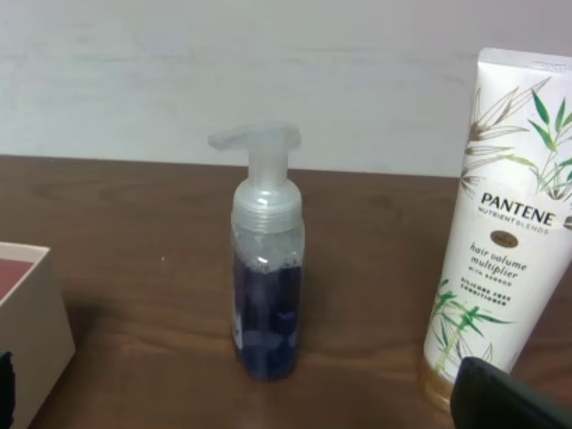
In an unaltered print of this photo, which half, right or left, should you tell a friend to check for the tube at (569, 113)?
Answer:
right
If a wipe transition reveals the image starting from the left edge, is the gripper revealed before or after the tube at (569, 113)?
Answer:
before
